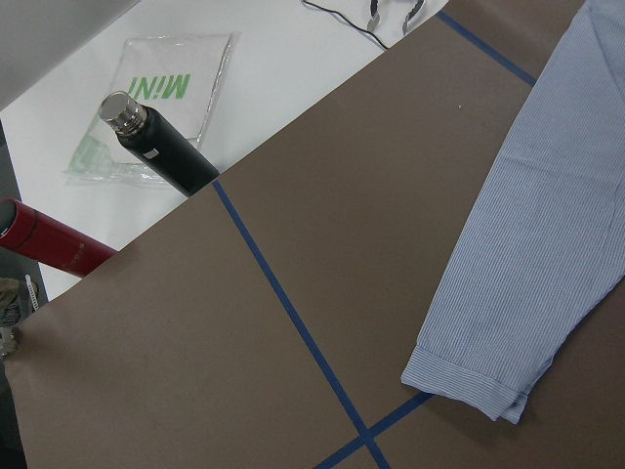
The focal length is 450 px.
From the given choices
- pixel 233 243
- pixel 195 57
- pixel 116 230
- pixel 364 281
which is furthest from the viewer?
pixel 195 57

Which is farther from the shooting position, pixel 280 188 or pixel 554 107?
pixel 280 188

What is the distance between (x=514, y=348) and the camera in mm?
444

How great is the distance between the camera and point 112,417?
1.859 feet

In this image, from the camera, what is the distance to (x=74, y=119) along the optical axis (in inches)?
38.68

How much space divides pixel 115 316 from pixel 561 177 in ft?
1.920

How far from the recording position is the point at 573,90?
20.93 inches

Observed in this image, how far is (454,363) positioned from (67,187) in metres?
0.809

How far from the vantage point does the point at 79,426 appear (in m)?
0.577

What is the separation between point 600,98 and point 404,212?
0.256 meters

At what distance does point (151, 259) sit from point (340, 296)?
285mm

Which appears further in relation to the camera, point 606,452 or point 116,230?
point 116,230

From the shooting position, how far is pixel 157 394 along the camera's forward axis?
0.559 metres

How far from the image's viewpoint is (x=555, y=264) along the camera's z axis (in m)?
0.469

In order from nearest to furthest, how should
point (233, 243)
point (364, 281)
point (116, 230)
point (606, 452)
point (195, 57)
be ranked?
point (606, 452)
point (364, 281)
point (233, 243)
point (116, 230)
point (195, 57)

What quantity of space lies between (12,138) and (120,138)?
0.600 metres

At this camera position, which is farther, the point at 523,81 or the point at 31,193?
the point at 31,193

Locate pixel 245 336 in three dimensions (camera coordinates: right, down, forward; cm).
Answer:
(-8.2, 12.0, 55.1)

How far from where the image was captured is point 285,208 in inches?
23.71

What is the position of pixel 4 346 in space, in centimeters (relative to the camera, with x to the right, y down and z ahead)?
(-44.2, 15.6, 64.7)

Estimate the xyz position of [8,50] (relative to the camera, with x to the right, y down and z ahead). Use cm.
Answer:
(-67.3, -41.3, 99.5)

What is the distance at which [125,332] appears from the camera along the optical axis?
609 millimetres

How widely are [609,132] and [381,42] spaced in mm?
421
